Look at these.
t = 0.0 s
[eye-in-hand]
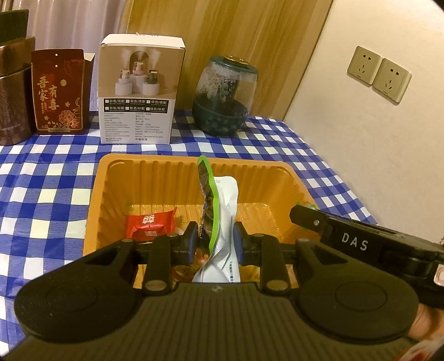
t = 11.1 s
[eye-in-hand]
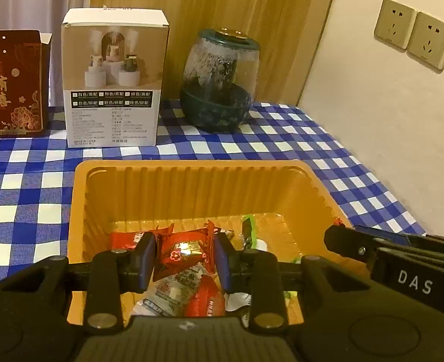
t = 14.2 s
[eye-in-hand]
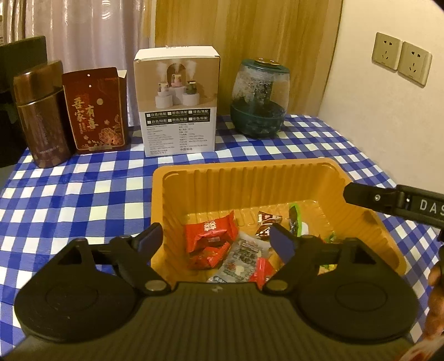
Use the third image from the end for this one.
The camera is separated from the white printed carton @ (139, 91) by 28.9 centimetres.
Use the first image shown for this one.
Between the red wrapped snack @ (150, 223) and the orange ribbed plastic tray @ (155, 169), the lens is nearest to the red wrapped snack.
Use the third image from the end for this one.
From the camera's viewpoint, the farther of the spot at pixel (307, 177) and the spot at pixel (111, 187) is the spot at pixel (307, 177).
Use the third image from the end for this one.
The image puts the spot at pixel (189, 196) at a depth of 27.8 centimetres.
